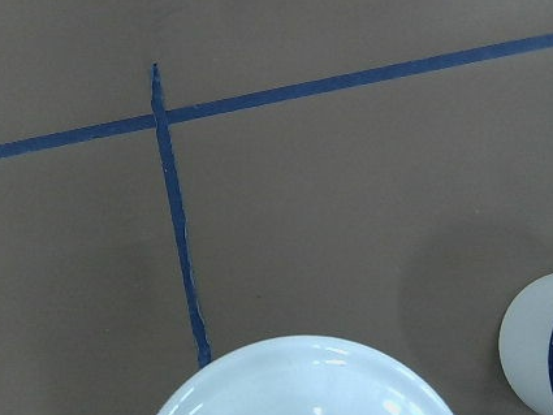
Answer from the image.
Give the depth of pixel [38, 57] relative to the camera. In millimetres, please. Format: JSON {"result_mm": 420}
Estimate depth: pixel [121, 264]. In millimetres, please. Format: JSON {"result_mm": 404}
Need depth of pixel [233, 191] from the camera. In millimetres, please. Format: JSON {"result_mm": 409}
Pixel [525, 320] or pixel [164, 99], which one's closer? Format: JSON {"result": "pixel [525, 320]"}
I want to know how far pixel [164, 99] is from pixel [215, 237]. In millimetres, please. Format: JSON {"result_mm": 101}
